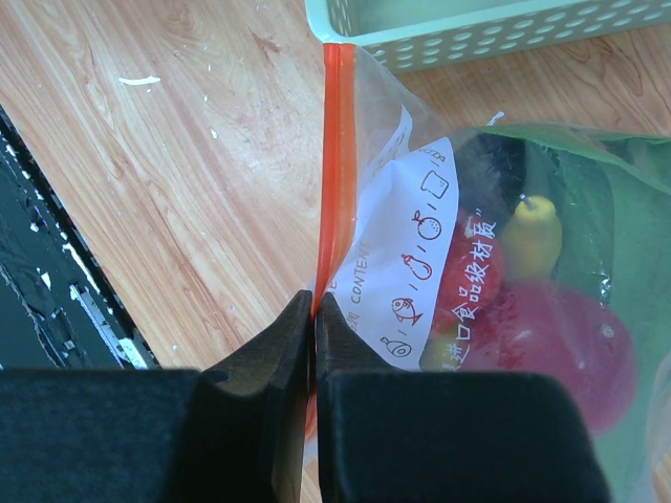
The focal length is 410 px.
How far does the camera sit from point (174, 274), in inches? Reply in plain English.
Point (174, 274) appears at a camera distance of 12.2 inches.
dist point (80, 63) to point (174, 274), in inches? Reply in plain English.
A string stretched from point (80, 63) to point (174, 274) would measure 6.9 inches.
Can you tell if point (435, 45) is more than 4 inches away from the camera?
yes
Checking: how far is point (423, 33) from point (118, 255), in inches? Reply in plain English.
The straight-line distance between point (423, 33) and point (118, 255) is 10.5 inches.
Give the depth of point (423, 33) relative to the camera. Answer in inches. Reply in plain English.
In this image, the depth of point (423, 33) is roughly 7.3 inches.
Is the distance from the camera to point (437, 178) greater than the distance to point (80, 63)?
no
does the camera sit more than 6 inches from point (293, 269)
yes
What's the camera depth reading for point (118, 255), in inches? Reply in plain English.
Relative to the camera, point (118, 255) sits at a depth of 12.4 inches.
